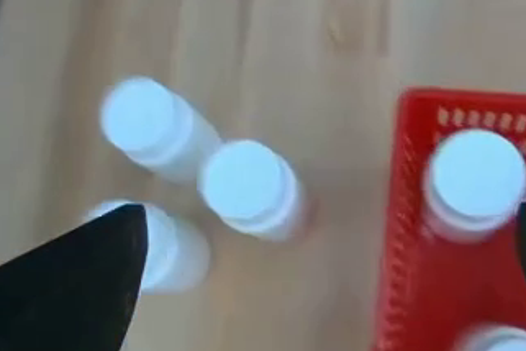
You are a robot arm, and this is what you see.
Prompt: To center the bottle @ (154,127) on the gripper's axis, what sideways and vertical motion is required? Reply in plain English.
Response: The sideways and vertical offset from the gripper's axis to the bottle @ (154,127) is 7.5 centimetres to the left and 2.5 centimetres down.

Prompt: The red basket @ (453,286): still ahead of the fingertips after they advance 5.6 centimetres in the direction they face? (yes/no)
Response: yes

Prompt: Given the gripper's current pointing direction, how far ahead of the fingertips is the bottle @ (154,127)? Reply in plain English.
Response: The forward distance from the fingertips along the gripper's pointing direction to the bottle @ (154,127) is 13.6 centimetres.

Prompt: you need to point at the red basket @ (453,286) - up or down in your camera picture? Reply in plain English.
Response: In the wrist camera image, pointing straight at the red basket @ (453,286) requires the gripper to move down.

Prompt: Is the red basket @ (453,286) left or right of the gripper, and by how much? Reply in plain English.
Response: Seen from the wrist camera, the red basket @ (453,286) is offset from the fingertips by 6.8 centimetres to the right.

